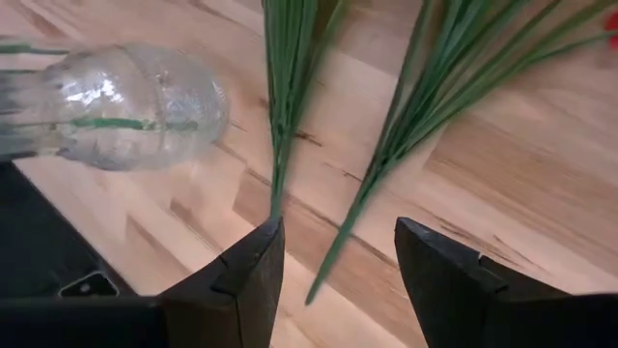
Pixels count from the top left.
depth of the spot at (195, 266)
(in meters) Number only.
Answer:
0.274
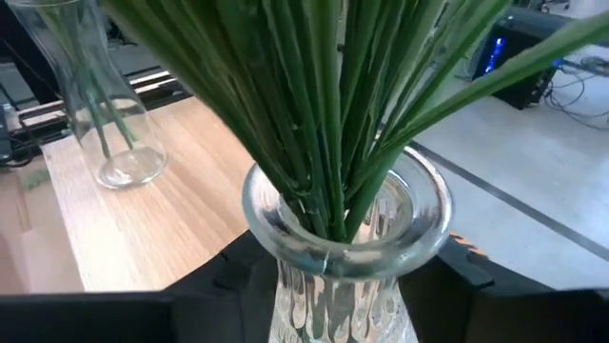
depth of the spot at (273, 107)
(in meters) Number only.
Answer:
0.061
